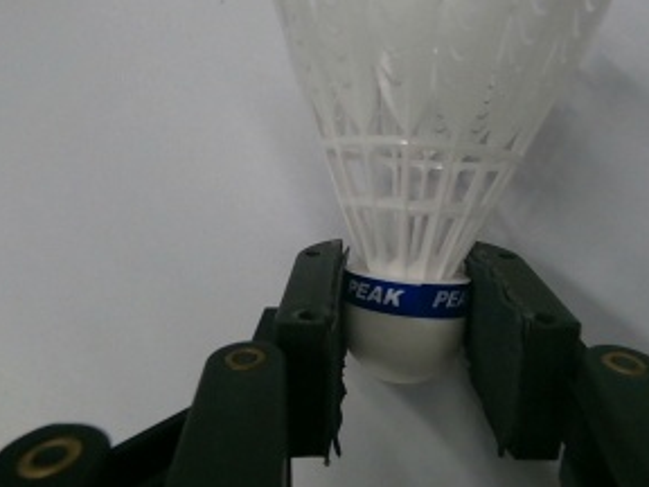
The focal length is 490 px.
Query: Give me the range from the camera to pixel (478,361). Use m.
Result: Maybe 0.083 meters.
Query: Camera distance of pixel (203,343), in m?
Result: About 0.132 meters from the camera.
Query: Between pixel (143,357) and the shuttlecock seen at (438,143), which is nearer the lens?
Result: The shuttlecock seen at (438,143), I think.
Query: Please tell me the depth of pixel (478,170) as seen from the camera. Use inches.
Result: 2.8 inches from the camera.
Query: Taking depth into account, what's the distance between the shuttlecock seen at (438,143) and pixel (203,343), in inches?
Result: My estimate is 3.5 inches.
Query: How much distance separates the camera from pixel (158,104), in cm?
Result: The camera is 15.0 centimeters from pixel (158,104).
